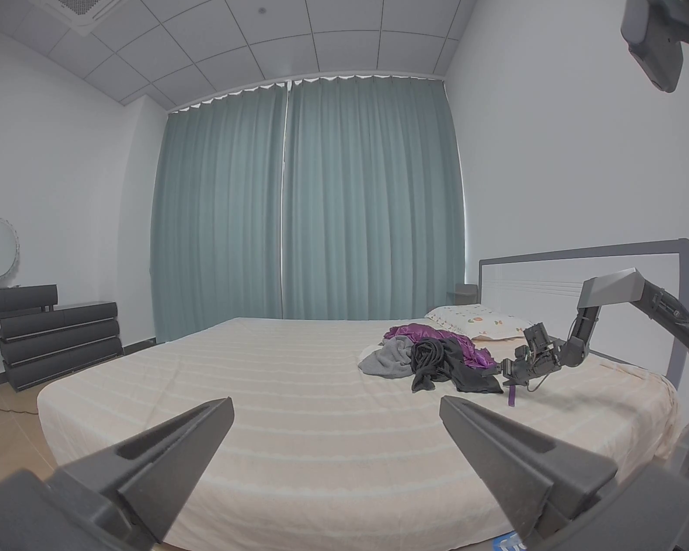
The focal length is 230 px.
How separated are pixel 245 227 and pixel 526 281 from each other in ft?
7.399

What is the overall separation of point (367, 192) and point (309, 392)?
1810mm

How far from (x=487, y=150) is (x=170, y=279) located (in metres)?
3.211

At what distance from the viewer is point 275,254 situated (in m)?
2.025

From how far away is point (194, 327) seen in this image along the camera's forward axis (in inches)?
80.91

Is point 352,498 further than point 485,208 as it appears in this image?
No

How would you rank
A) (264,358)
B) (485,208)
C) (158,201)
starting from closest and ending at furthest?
1. (264,358)
2. (485,208)
3. (158,201)

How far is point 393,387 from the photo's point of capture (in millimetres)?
607

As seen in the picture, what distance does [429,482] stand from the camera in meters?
0.264

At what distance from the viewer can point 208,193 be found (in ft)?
6.722

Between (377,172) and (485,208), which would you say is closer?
(485,208)

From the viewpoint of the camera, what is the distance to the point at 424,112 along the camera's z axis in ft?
6.487

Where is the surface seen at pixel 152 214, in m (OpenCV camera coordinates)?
(-2.204, -0.752, 2.067)

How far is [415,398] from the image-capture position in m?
0.541

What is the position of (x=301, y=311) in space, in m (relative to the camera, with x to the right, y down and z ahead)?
(-0.396, 0.328, 2.018)

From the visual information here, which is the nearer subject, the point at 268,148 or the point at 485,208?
the point at 485,208

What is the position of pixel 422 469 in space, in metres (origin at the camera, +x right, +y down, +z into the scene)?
(0.137, 0.330, 0.294)

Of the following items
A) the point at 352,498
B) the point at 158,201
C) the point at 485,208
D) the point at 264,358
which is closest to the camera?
the point at 352,498

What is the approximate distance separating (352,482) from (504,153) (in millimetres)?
1878

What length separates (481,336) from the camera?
993mm

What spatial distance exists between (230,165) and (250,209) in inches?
22.37

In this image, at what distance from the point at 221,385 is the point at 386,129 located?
2395 millimetres

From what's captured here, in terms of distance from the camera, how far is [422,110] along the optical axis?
1978 millimetres
